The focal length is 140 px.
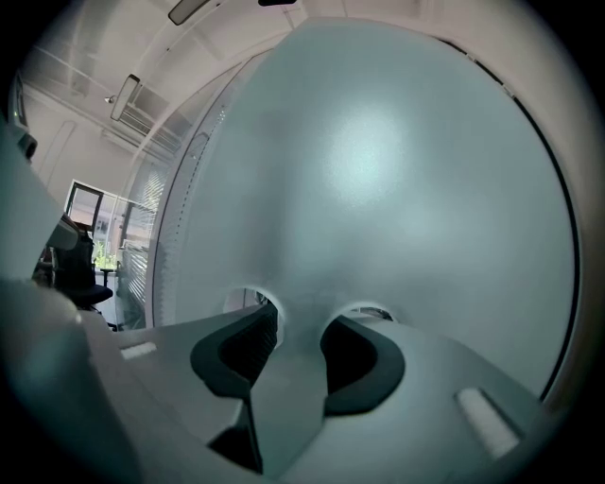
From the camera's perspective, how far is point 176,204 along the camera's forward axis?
13.40 inches

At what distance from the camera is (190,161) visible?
14.27 inches

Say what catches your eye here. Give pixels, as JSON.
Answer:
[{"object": "frosted glass door", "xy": [378, 171]}]

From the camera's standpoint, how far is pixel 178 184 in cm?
36.0
